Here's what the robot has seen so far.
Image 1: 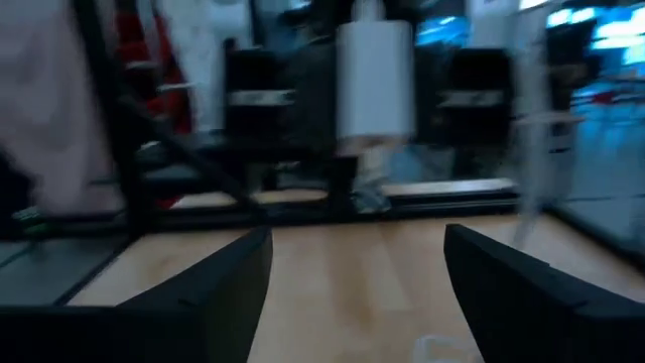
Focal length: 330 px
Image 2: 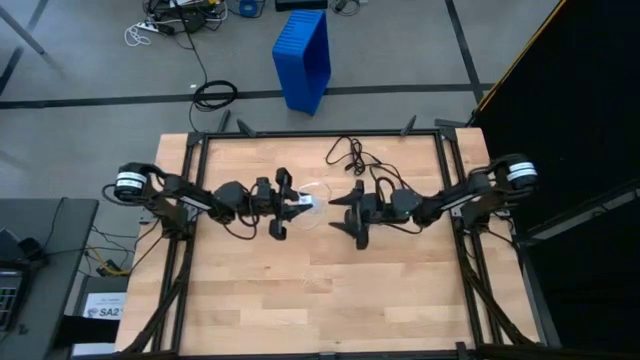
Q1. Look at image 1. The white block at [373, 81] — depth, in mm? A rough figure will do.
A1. ~142mm

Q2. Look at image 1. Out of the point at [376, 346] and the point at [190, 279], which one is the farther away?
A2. the point at [376, 346]

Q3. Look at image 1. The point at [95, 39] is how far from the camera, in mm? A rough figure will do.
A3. ~465mm

